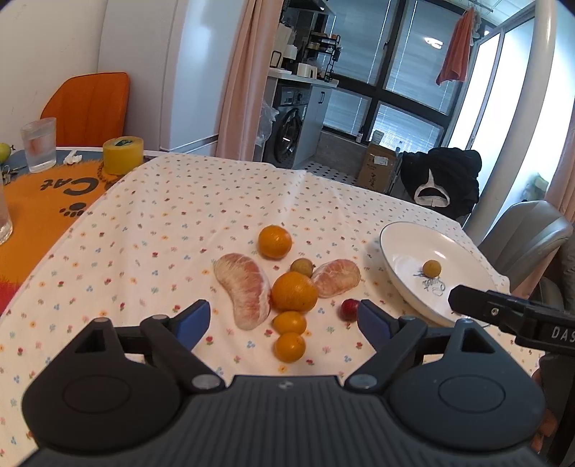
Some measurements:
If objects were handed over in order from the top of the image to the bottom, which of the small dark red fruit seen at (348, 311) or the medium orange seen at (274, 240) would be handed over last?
The small dark red fruit
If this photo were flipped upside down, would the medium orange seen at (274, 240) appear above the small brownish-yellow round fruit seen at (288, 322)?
No
